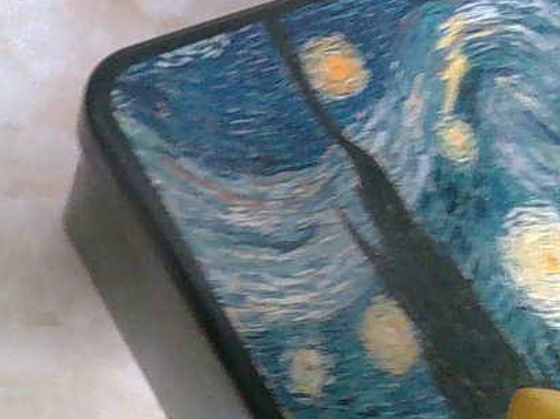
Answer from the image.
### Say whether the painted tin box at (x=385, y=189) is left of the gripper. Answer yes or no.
no

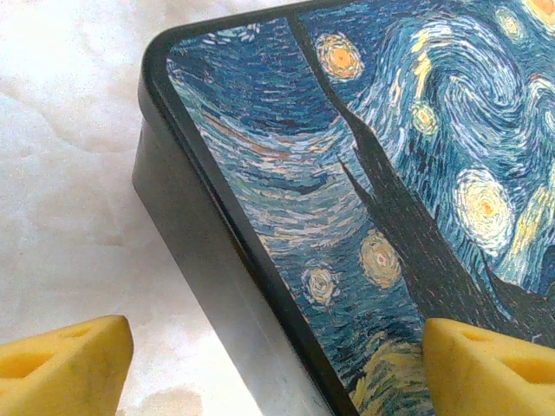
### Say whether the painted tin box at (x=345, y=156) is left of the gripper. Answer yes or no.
no

